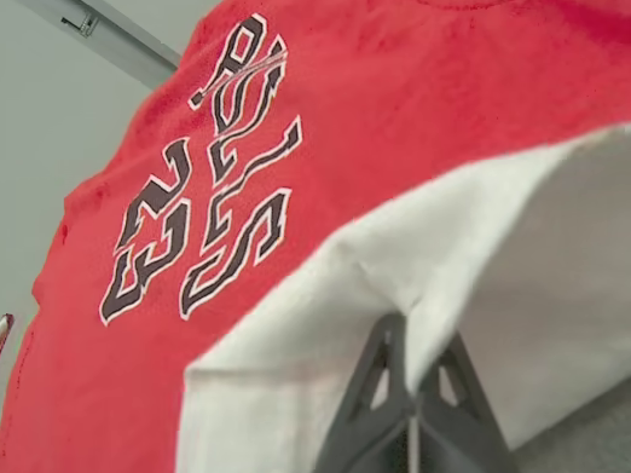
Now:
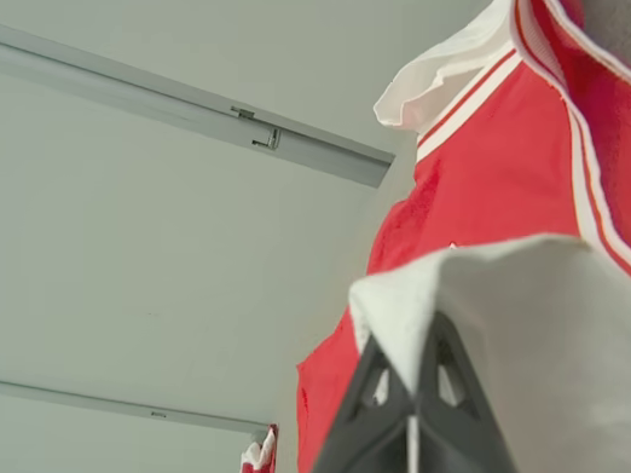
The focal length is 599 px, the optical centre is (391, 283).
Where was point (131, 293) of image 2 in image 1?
out of view
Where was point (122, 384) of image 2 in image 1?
out of view
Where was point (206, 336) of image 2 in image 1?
out of view
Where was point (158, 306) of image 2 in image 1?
out of view
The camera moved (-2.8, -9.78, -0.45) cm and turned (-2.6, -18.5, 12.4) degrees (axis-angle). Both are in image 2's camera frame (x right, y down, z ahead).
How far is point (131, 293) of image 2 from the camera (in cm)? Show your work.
Same point in image 1: out of view, so can't triangulate
Estimated depth ≈ 108.6 cm
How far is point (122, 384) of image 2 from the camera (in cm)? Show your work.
Same point in image 1: out of view, so can't triangulate
Estimated depth ≈ 133.9 cm
